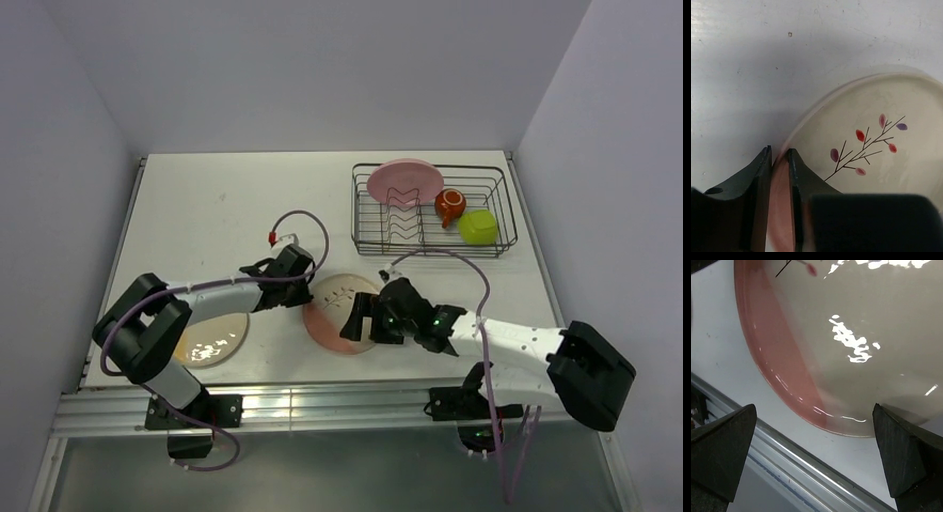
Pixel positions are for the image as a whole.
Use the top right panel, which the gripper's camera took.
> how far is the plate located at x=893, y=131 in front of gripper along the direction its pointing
0.025 metres
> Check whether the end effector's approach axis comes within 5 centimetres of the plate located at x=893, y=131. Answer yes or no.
no
